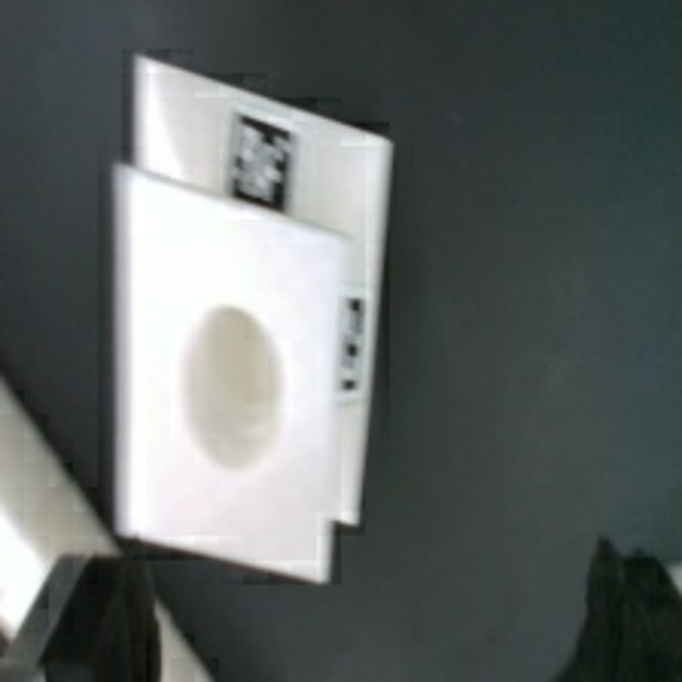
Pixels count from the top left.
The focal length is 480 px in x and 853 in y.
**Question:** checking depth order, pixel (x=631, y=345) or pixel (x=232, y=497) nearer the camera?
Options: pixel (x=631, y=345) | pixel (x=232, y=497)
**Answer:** pixel (x=232, y=497)

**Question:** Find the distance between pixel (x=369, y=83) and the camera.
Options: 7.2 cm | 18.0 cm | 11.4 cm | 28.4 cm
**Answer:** 18.0 cm

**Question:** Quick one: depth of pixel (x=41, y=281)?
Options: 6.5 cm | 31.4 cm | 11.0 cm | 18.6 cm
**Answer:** 18.6 cm

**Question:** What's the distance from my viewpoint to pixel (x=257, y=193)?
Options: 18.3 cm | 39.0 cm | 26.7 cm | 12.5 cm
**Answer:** 18.3 cm

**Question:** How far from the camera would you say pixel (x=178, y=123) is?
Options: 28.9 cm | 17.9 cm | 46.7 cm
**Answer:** 17.9 cm

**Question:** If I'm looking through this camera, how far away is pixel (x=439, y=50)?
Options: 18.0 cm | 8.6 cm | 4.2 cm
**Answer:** 18.0 cm

